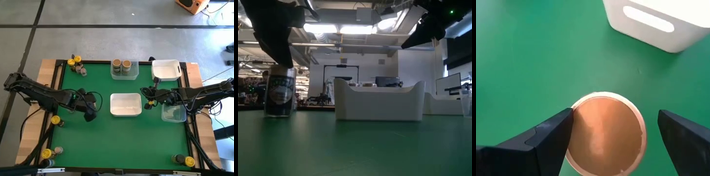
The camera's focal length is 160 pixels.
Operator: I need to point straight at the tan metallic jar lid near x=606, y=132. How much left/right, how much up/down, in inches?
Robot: Left 0.1 in, then down 0.4 in
